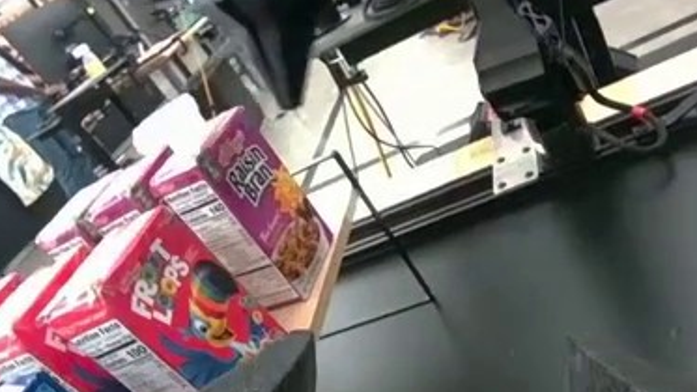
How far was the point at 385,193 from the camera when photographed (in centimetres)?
80.5

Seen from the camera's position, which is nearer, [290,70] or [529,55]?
[290,70]

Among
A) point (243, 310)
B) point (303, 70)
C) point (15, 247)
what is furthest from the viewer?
point (15, 247)

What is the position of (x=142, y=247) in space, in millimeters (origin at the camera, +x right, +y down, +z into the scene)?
(-101, 26, 304)

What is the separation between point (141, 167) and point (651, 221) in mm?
407

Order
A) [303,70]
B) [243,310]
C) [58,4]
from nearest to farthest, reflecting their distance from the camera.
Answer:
[243,310] → [303,70] → [58,4]

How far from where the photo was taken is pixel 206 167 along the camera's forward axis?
0.371m

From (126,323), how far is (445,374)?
29.0cm

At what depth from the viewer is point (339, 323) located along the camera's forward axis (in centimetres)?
63.0

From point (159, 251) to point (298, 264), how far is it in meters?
0.122

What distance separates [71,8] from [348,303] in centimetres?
418.3

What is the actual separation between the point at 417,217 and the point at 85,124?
371.9 cm

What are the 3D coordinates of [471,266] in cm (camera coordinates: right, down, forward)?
(12.1, 6.9, 58.2)

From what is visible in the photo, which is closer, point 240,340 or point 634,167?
point 240,340

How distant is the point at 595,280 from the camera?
0.478 meters

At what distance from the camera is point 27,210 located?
502.0cm

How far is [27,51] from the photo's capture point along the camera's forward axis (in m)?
3.942

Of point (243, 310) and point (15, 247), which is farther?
point (15, 247)

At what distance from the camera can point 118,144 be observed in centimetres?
413.0

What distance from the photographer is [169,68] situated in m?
4.402

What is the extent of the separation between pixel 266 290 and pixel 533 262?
259mm

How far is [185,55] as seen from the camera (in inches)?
177.88

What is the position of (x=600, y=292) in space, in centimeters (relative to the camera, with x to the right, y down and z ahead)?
(20.1, 7.6, 46.5)
